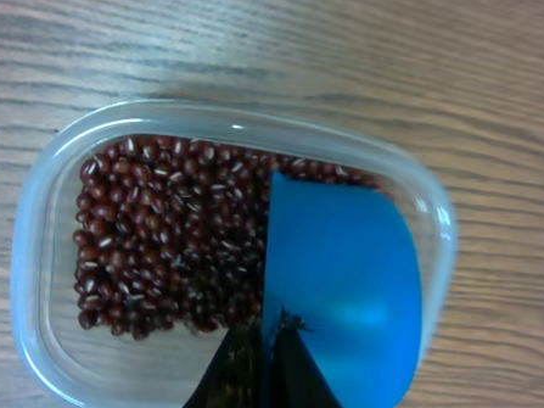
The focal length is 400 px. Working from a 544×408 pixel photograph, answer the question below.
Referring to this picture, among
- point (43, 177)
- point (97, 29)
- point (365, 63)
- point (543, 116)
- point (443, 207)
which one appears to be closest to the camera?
point (43, 177)

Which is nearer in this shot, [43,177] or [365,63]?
[43,177]

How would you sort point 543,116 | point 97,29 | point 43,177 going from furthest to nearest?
point 543,116, point 97,29, point 43,177

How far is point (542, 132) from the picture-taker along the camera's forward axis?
23.8 cm

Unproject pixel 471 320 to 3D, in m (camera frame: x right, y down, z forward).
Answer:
(0.134, 0.078, 0.264)

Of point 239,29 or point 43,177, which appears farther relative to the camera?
point 239,29

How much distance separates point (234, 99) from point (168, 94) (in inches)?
1.26

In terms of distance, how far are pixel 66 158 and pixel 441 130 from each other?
0.19 m

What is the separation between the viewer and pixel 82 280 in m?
0.16

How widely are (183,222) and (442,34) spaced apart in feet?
0.56

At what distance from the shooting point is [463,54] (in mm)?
215

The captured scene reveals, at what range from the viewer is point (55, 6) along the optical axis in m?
0.17

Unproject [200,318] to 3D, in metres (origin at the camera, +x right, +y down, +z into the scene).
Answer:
(-0.030, 0.048, 0.167)

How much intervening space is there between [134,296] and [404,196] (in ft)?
0.39

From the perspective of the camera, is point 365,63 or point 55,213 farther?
point 365,63

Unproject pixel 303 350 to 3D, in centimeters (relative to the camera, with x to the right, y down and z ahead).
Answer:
(0.6, 2.8, 7.6)

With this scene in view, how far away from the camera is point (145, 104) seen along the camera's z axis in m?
0.19

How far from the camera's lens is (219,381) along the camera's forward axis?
6.4cm

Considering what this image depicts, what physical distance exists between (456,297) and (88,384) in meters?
0.22

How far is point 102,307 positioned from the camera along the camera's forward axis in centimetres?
16.3

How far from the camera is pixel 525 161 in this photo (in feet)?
0.79

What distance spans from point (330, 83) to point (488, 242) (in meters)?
0.15

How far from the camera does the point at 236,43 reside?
191mm
